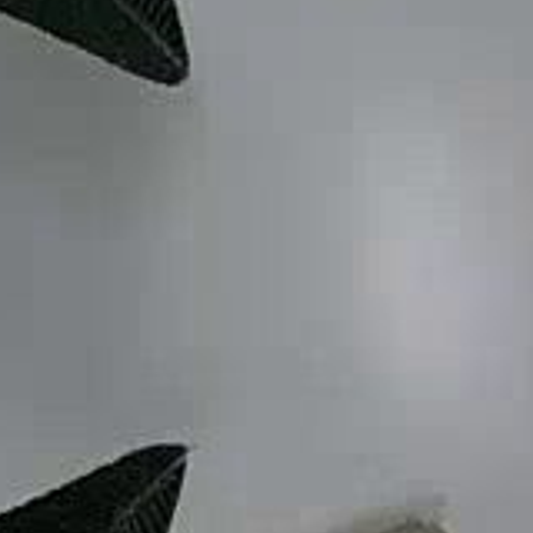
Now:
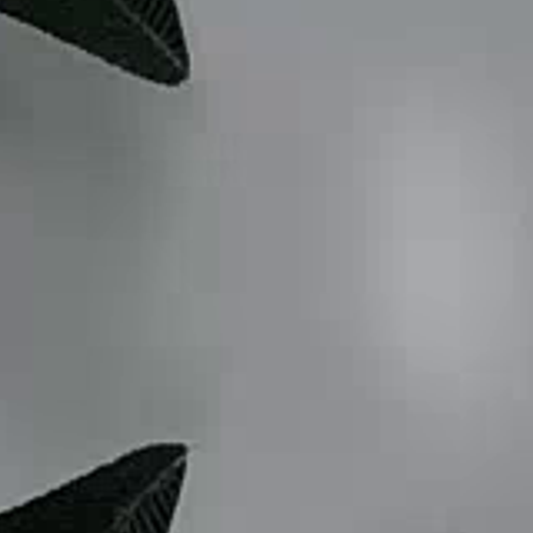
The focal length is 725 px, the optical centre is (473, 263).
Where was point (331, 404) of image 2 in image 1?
[301, 402]
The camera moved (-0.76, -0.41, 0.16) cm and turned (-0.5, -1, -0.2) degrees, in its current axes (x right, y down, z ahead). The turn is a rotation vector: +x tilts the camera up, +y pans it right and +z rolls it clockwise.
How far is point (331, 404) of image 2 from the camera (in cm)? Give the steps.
In image 1: (301, 402)
Lens distortion: small
Corrected for the turn = (301, 402) rotated by (0.5, 1, 0.2) degrees = (314, 394)
Parallax in x = 314 - 331 = -17 px
Pixels from centre = 314 - 473 = -159 px
Depth = (focal length * move right - pixels from centre * move ahead) / parallax = (725 * (-0.76) - (-159) * 0.16) / (-17) = (-551 - (-25.44)) / (-17) = -525.56 / (-17) = 30.9 cm
